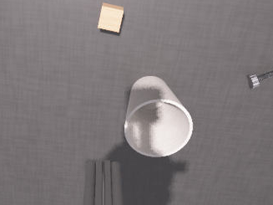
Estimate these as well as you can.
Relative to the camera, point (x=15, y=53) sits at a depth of 38 cm.
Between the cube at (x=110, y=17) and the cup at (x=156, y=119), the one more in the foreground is the cube.
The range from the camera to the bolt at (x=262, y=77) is 40 cm.
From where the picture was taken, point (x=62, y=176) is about 48 cm away.
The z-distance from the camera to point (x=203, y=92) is 42 cm.
